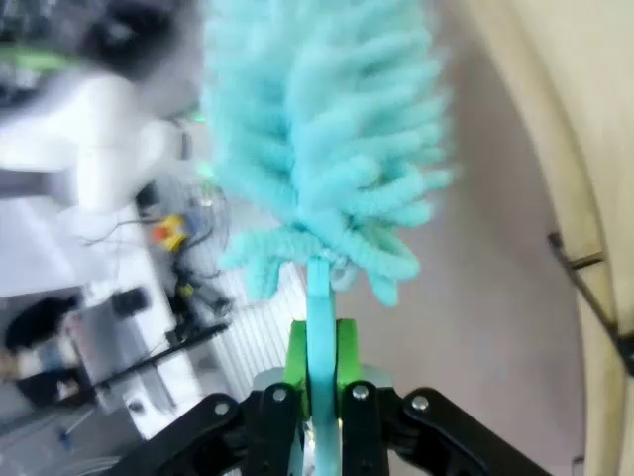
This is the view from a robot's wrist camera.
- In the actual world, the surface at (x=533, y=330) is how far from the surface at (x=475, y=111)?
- Roughly 12.9 inches.
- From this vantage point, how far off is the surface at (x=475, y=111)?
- Roughly 17.4 inches.
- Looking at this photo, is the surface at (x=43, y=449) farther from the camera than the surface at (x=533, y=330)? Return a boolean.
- True
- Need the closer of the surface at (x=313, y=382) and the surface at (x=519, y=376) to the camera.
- The surface at (x=313, y=382).
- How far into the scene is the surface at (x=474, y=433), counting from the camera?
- Roughly 3.1 inches.
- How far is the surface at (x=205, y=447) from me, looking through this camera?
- Roughly 3.3 inches.
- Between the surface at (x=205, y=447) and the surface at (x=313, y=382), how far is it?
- Roughly 1.7 inches.
